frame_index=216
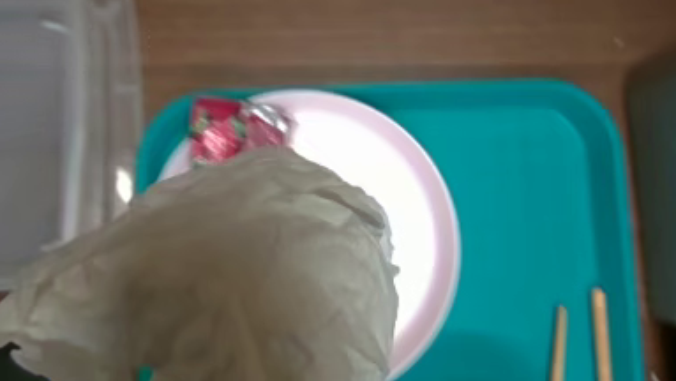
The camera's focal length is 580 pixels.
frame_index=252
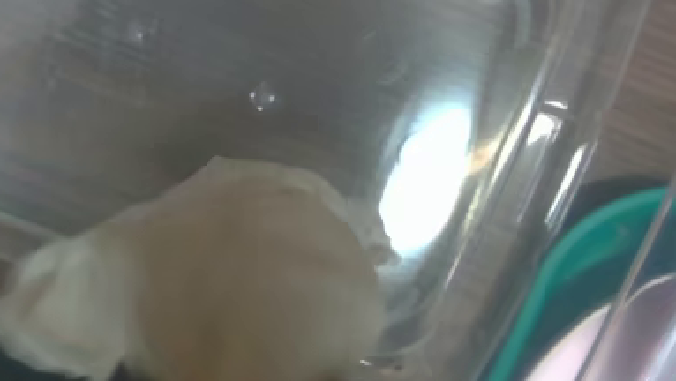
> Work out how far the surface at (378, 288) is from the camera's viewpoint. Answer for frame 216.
108 mm
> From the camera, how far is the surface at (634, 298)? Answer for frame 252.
199 mm
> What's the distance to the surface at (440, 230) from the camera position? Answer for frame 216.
356 mm
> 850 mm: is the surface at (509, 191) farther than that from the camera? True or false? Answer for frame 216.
false
